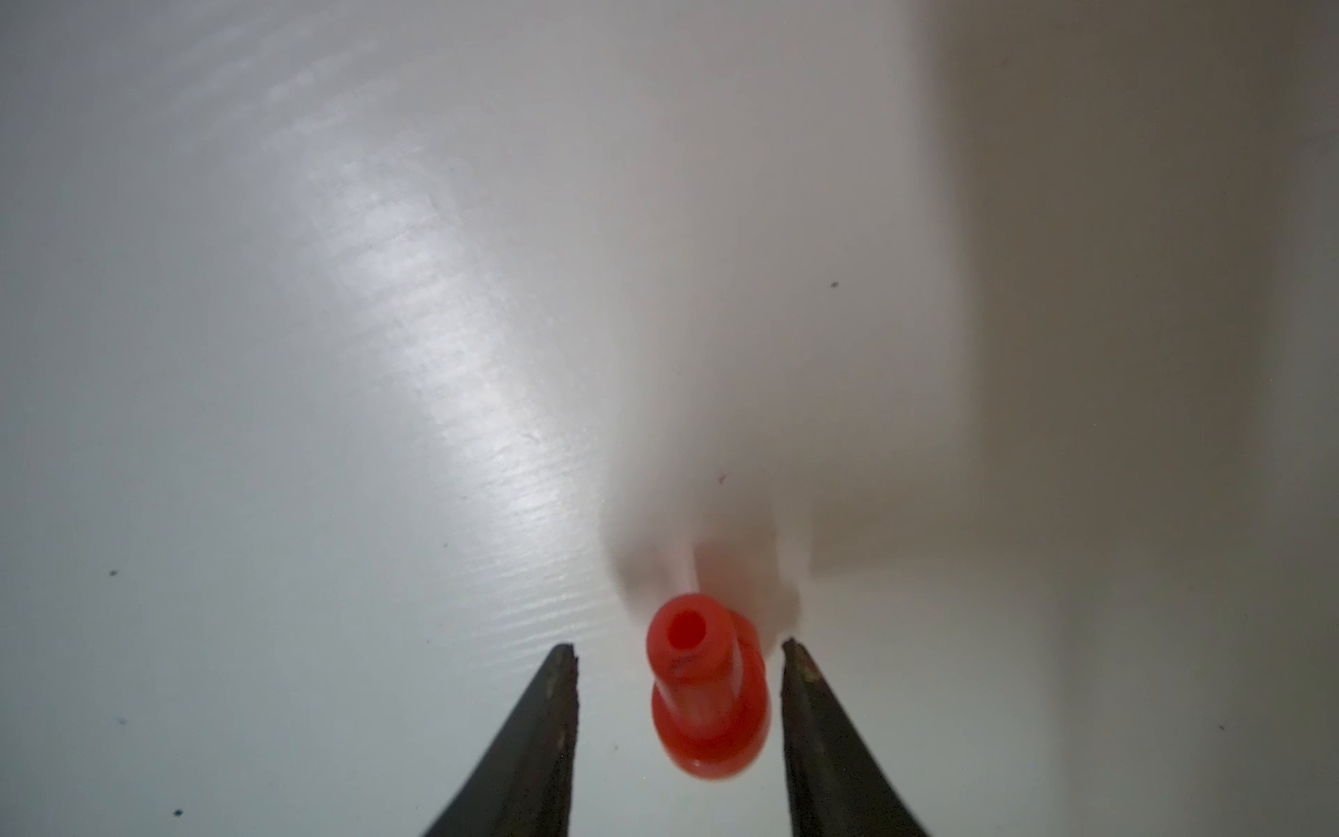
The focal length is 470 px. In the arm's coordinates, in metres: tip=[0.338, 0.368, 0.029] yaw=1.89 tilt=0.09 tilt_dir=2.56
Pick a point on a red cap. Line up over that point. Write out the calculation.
Red cap: pixel (708, 695)
Going straight down, the gripper lands at: (683, 677)
Offset right in the picture ≈ 0.005 m
Offset up in the picture ≈ -0.001 m
Picture right, in the arm's axes = (cos(yaw), sin(yaw)) = (cos(1.89), sin(1.89)) = (-0.314, 0.949)
Picture up, in the arm's axes = (-sin(yaw), cos(yaw)) = (-0.949, -0.314)
Move = offset right × picture right + offset up × picture up = 0.005 × (-0.314, 0.949) + (-0.001) × (-0.949, -0.314) = (-0.001, 0.005) m
Goal = tip + move = (0.338, 0.368) + (-0.001, 0.005) = (0.337, 0.373) m
Distance to move = √((-0.001)² + 0.005²) = 0.005 m
Lined up before the move (within 0.02 m)? 0.005 < 0.02, so yes
